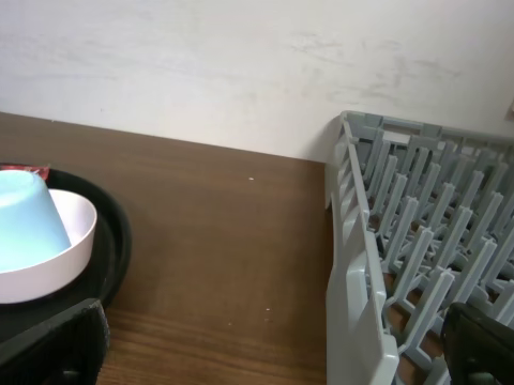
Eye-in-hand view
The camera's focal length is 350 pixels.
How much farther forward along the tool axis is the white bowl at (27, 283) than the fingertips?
14.6 cm.
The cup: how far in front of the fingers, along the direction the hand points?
15.6 cm more.
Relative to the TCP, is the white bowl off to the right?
nope
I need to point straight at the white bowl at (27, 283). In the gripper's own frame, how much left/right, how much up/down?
Go 19.5 cm to the left and 11.0 cm down.
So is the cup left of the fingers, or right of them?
Easy: left.
